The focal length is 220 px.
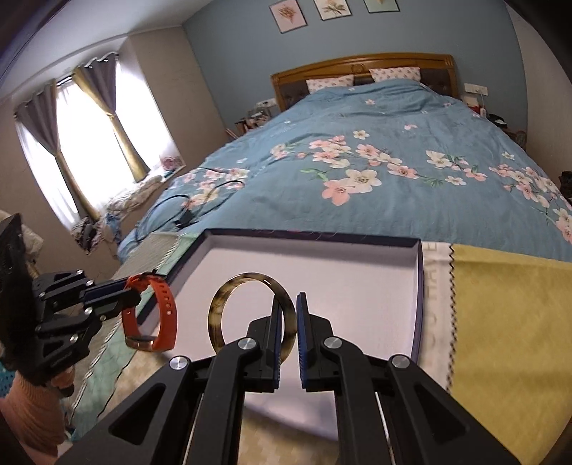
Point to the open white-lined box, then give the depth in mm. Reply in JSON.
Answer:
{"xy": [358, 286], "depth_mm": 211}

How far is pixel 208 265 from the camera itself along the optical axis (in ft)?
1.007

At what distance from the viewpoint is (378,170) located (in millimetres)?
491

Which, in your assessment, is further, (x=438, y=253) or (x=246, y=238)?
(x=246, y=238)

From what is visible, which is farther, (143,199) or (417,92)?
(143,199)

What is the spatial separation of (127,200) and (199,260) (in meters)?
2.039

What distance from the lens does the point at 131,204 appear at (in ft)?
5.624

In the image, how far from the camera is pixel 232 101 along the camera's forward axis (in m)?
2.239

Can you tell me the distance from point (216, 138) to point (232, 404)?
9.738 feet

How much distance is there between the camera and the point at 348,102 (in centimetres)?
122.9

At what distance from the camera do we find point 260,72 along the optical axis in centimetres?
183.1

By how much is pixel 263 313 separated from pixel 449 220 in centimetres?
35.4

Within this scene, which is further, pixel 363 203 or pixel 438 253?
pixel 363 203

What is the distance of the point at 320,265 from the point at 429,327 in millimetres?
136

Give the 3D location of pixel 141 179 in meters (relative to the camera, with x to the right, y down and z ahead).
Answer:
(-1.654, -0.780, 2.008)

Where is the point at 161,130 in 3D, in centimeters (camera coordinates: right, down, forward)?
(-140.0, -130.7, 189.8)

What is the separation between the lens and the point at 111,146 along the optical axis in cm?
164.1

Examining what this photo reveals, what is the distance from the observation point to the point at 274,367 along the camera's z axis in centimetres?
6.9

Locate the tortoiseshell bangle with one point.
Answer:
(250, 315)
